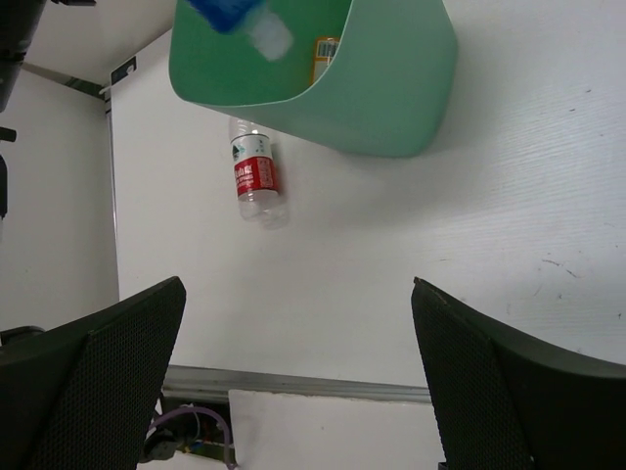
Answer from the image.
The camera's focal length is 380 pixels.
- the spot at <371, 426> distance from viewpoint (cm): 51
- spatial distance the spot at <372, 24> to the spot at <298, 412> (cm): 52
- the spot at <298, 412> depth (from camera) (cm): 58
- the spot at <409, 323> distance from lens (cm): 49
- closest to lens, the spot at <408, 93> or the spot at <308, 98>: spot at <308, 98>
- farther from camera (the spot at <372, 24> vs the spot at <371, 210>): spot at <371, 210>
